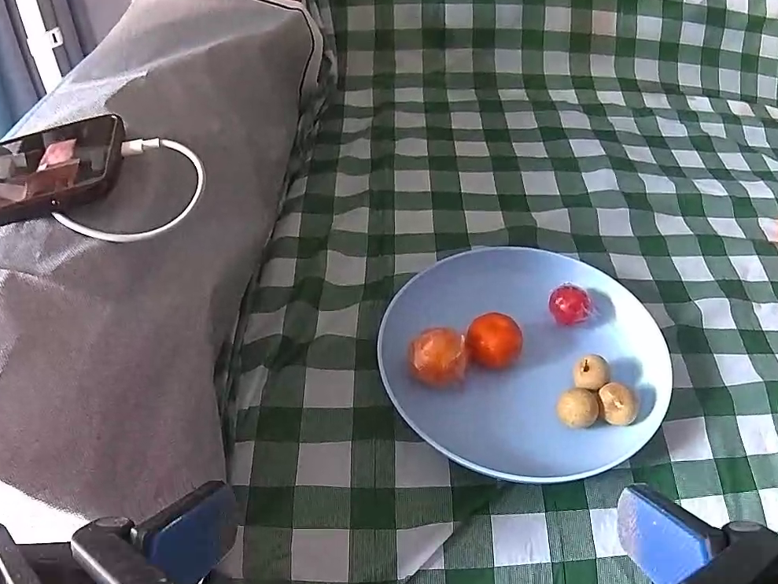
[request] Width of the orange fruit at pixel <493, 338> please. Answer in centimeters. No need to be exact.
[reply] 4 cm
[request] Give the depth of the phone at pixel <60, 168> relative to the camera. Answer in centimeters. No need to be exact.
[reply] 27 cm
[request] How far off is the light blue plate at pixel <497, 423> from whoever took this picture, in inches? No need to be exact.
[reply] 14 in
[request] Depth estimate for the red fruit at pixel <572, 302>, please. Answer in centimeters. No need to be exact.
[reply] 41 cm
